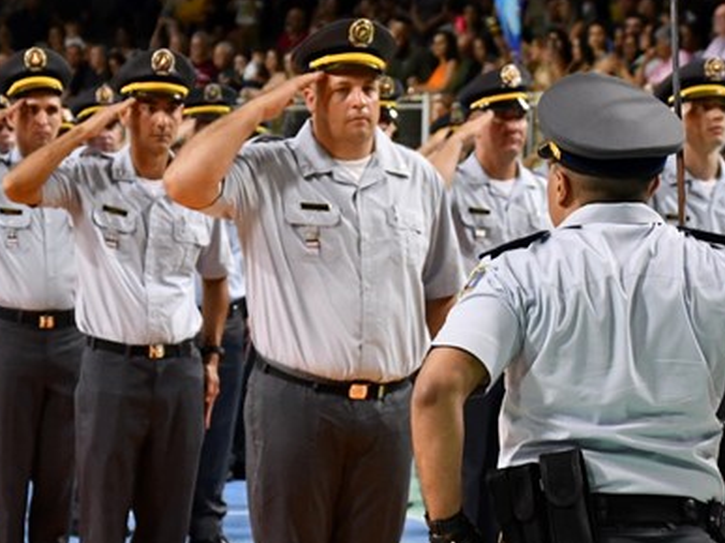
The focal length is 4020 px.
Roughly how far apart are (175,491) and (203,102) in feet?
18.4

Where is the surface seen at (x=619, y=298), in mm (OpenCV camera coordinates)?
(496, 53, 7794)

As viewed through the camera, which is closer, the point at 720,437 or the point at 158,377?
the point at 720,437

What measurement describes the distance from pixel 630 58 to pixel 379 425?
20.9m

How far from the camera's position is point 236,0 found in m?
44.0

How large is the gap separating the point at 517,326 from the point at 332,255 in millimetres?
4508

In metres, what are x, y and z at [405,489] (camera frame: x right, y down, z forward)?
(0.13, 0.67, 12.35)

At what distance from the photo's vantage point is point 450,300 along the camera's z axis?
12986 millimetres

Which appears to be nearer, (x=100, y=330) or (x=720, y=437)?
(x=720, y=437)

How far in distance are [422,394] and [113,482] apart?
22.2ft

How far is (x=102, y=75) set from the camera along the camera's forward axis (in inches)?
1589

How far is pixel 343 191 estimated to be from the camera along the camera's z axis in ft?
40.7

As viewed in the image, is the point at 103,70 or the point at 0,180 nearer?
the point at 0,180

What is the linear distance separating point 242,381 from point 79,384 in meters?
7.48

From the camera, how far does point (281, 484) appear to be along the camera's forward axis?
1219 centimetres

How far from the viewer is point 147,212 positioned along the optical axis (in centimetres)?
1490

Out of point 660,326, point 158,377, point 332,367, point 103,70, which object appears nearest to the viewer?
point 660,326

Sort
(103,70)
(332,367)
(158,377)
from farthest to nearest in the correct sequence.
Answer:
(103,70) → (158,377) → (332,367)

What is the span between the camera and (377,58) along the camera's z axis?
12289 millimetres

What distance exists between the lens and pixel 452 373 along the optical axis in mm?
7702

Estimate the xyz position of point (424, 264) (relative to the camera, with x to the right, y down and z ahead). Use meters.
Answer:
(0.20, -0.02, 12.81)

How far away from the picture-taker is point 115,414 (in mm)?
14463

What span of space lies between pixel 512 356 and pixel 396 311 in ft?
14.7
